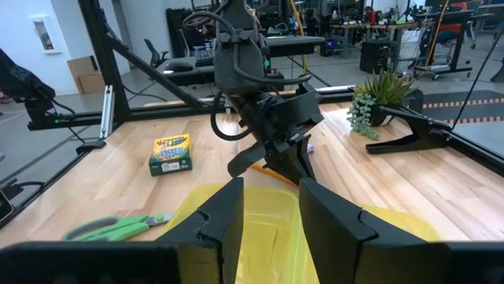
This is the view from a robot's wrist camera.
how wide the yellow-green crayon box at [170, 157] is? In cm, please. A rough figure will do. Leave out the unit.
7
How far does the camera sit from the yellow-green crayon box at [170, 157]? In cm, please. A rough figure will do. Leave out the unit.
45
